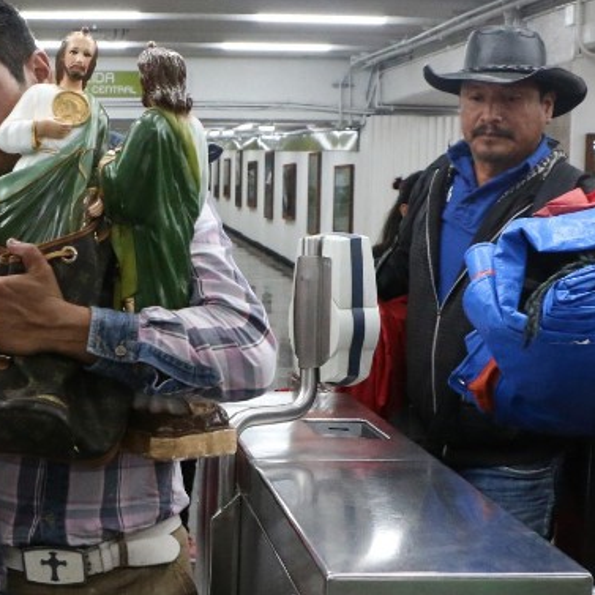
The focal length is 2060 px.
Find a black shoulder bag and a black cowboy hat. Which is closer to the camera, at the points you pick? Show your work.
Black shoulder bag: at (10, 382), depth ≈ 247.3 cm
Black cowboy hat: at (512, 67), depth ≈ 364.3 cm
Comparison: 247.3 < 364.3
Closer: black shoulder bag
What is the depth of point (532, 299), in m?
3.026
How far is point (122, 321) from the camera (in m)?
2.457
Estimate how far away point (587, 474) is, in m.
3.495
